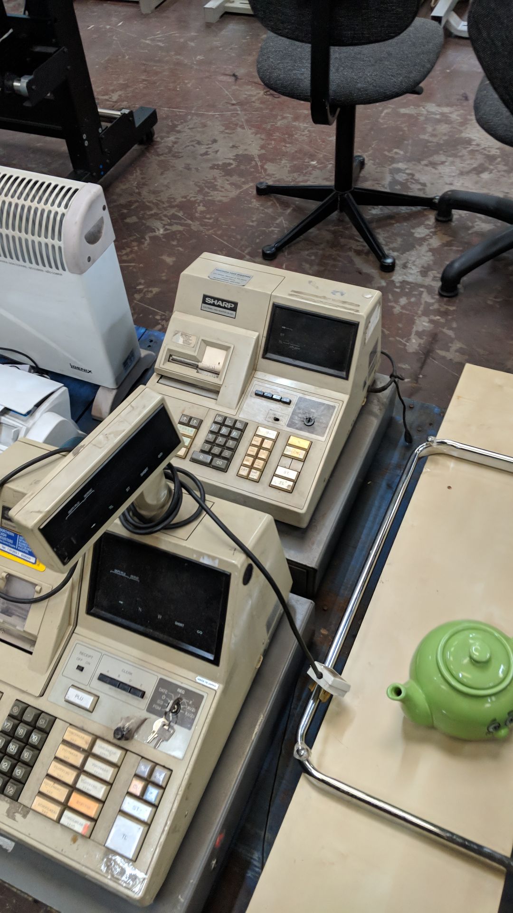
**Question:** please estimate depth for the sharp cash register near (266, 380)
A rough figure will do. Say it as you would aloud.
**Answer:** one hundred sixty centimetres

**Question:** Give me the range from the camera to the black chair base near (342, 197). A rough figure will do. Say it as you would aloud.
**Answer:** two hundred forty-seven centimetres

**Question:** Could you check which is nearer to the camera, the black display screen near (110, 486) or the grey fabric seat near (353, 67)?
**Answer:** the black display screen

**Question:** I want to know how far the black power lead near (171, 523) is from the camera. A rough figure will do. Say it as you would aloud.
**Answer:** one hundred twenty-three centimetres

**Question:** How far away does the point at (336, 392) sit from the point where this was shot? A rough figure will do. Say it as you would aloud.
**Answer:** one hundred fifty-six centimetres

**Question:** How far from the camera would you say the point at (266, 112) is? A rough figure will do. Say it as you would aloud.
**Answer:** three hundred eleven centimetres

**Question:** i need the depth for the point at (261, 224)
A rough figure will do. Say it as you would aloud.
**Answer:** two hundred fifty-eight centimetres

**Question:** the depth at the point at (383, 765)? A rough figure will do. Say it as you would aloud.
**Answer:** one hundred twenty centimetres

